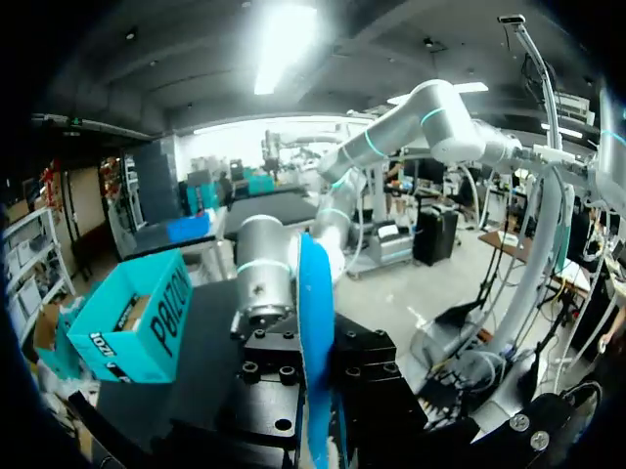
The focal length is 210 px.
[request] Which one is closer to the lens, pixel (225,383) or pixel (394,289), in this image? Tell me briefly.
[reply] Pixel (225,383) is closer to the camera.
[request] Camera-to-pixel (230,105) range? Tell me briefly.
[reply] Depth: 3.69 metres.
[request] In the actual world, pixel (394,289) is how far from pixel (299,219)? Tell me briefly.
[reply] It's about 1.07 metres.
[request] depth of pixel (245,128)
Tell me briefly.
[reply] Depth: 4.13 metres.
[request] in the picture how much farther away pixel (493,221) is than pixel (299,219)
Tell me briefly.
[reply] Just about 1.60 metres.
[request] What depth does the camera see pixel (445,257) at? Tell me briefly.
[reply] It's 2.11 metres away.
